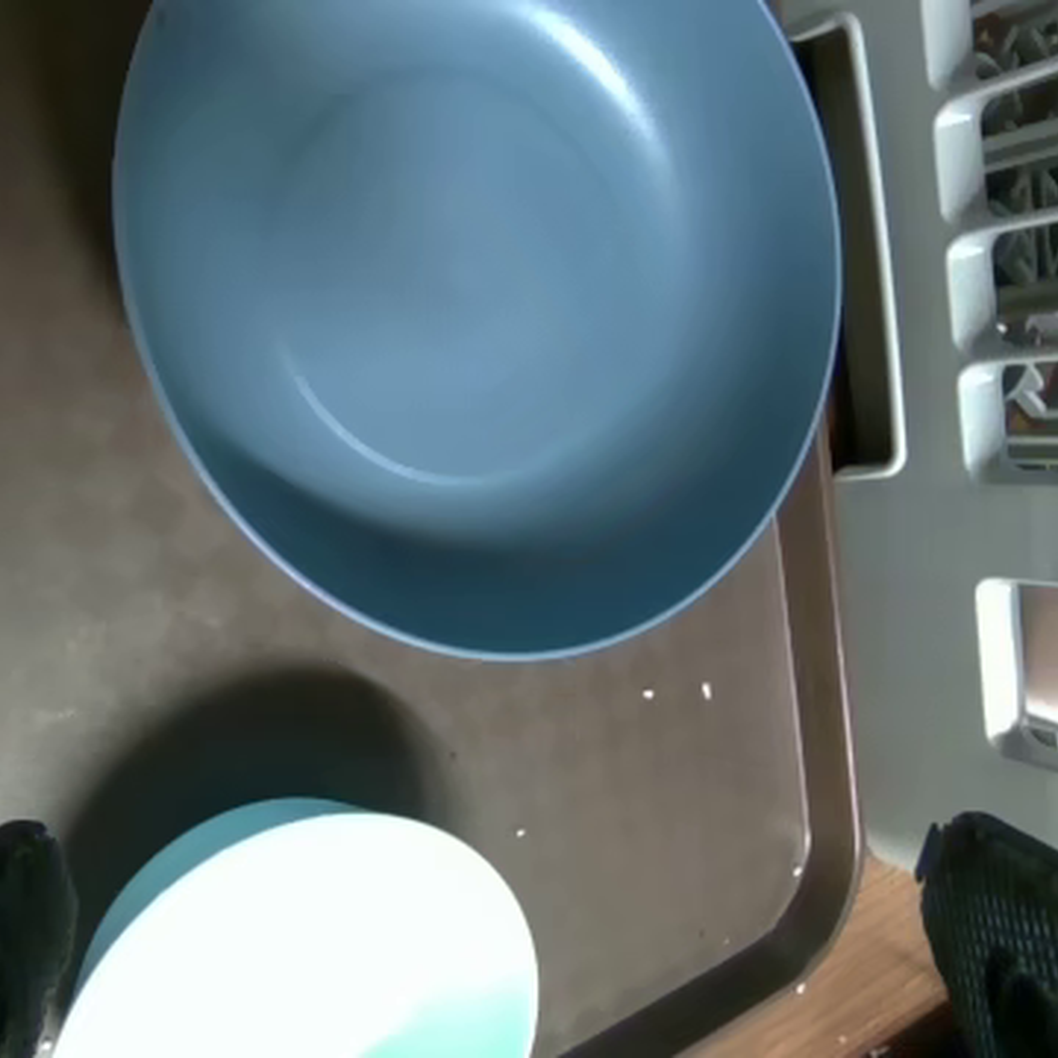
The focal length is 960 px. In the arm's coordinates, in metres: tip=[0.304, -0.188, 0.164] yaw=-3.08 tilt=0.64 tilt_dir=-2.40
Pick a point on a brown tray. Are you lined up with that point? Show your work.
Brown tray: at (74, 671)
Where the gripper would land if lowered vertically: (152, 621)
Error right in the image ≈ -0.018 m
Error up in the image ≈ -0.011 m
Image right, in the arm's axes = (cos(yaw), sin(yaw)) = (cos(-3.08), sin(-3.08)) = (-0.998, -0.062)
Image up, in the arm's axes = (-sin(yaw), cos(yaw)) = (0.062, -0.998)
Move = error right · image right + error up · image up = -0.018 · (-0.998, -0.062) + (-0.011) · (0.062, -0.998) = (0.017, 0.012) m
New position = tip + move = (0.304, -0.188) + (0.017, 0.012) = (0.321, -0.176) m
Length of the move = √(0.017² + 0.012²) = 0.021 m
Lined up (within 0.02 m)? 0.021 ≥ 0.02, so no
